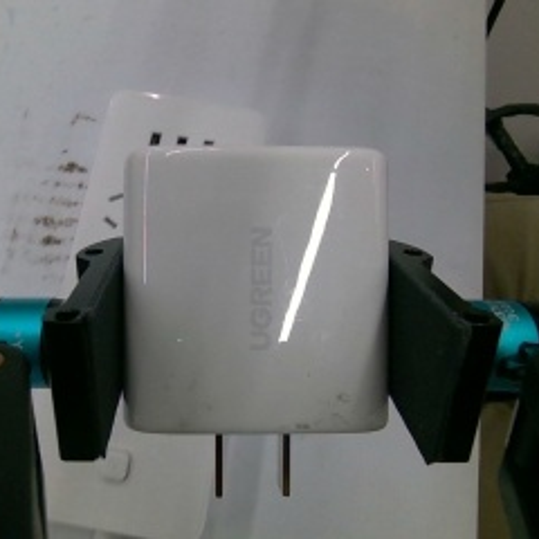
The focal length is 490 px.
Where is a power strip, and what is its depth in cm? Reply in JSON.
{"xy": [135, 495], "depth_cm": 20.6}
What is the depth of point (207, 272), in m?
0.095
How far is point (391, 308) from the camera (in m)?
0.097
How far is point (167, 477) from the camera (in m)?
0.208
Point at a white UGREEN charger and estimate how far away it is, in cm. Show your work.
Position in the image: (254, 221)
Opposite edges: (256, 149), (256, 432)
Size in the image = 432 - 149 = 283 px
Actual size ≈ 5.5 cm
Depth = focal length · actual size / size in the image = 490 · 5.5 / 283 = 9.5 cm
